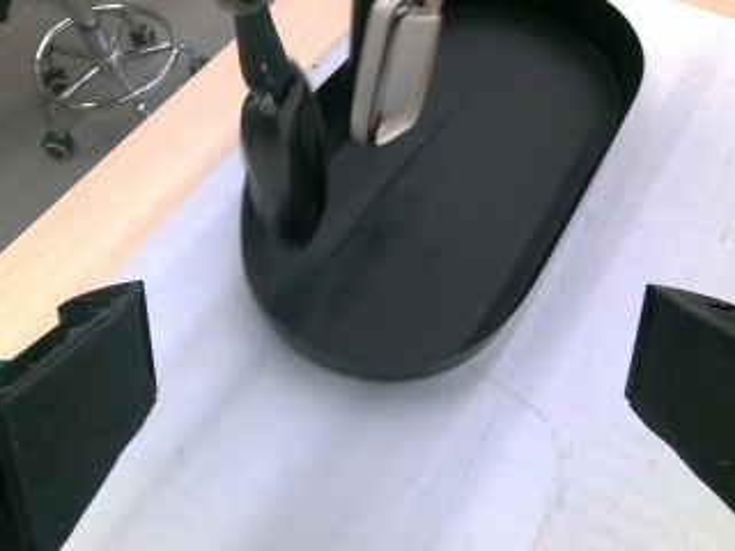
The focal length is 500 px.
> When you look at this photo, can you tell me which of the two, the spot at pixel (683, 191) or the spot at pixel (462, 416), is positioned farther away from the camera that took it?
the spot at pixel (683, 191)
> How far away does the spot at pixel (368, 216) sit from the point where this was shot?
28.0 cm
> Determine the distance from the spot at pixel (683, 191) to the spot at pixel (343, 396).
22.7 cm
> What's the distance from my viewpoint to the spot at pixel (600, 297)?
26.3 cm
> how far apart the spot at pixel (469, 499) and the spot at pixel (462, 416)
3.5 cm
